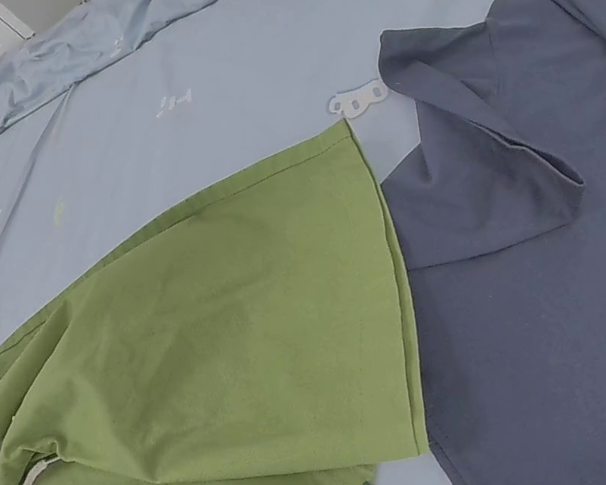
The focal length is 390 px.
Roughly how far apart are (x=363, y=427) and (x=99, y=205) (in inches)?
14.24

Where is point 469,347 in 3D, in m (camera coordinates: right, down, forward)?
(0.089, 0.051, 0.202)

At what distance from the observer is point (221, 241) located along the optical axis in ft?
0.908

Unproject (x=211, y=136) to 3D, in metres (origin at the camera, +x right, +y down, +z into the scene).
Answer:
(-0.084, -0.104, 0.372)

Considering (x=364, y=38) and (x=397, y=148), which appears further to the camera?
(x=364, y=38)

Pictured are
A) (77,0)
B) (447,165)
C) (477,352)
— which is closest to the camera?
(477,352)

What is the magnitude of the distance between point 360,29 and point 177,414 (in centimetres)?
36.5

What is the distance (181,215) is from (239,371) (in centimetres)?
14.4

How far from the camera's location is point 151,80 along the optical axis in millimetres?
492

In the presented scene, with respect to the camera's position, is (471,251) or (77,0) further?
(77,0)

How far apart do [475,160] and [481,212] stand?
0.111ft

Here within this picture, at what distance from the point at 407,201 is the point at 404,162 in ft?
0.113

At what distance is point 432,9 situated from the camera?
0.343 m

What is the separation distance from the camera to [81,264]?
35.7 cm

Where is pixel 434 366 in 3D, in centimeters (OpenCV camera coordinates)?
(7.1, 6.1, 20.2)

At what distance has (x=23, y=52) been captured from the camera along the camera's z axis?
740mm

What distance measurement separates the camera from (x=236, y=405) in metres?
0.208

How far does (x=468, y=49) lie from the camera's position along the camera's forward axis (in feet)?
0.953

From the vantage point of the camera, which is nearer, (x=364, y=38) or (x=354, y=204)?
(x=354, y=204)

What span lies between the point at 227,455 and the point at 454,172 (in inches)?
8.21

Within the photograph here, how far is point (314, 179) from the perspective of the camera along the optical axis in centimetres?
27.0

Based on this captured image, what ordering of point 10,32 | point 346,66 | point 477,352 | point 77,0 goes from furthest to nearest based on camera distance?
point 77,0
point 10,32
point 346,66
point 477,352

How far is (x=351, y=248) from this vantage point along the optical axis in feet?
0.772
